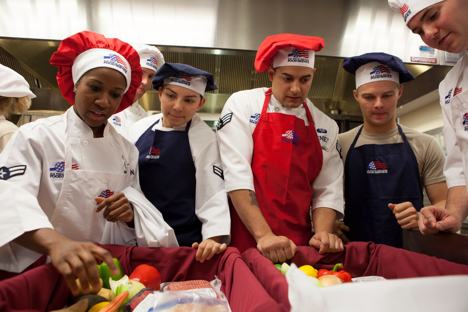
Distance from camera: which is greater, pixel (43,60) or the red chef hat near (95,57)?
I think pixel (43,60).
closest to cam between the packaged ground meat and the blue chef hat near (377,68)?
I'd say the packaged ground meat.
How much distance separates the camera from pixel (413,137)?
Depth: 169.4 centimeters.
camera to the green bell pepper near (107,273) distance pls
The depth is 95.0 centimeters.
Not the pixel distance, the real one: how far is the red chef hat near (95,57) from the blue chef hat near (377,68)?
Around 114.0 centimeters.
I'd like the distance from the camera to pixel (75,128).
The depth is 110.8 centimeters.
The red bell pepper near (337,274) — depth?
Approximately 102.8 centimeters.
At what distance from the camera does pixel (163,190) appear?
It's roughly 129.2 centimeters from the lens.
